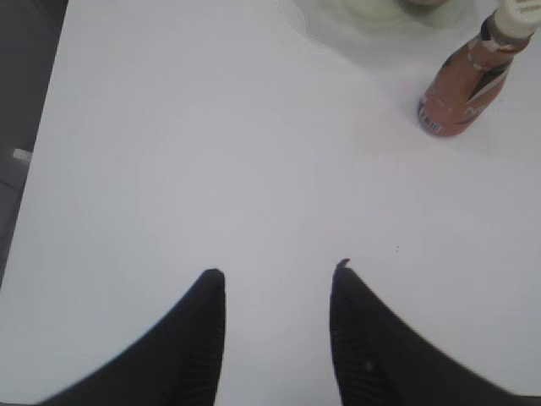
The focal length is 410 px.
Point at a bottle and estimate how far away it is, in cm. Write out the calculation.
Pixel: (468, 82)
Opposite edges: (463, 47), (504, 83)
Size in the image = sqrt((504 - 463)**2 + (83 - 47)**2) = 55 px
True size ~ 4.7 cm
Distance from the camera = focal length * true size / size in the image = 410 * 4.7 / 55 = 35.0 cm
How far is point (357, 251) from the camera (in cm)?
41.3
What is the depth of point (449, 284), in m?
0.40
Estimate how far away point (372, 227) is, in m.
0.42
